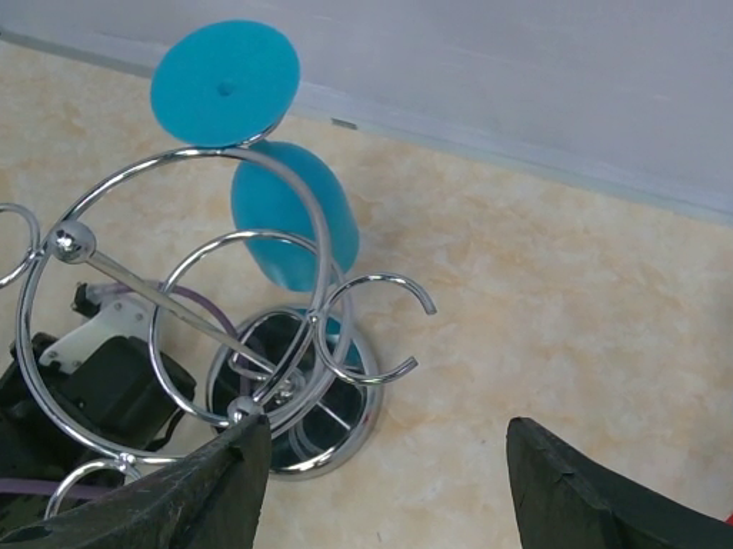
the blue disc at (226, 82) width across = 73mm.
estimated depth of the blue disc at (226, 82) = 273mm.
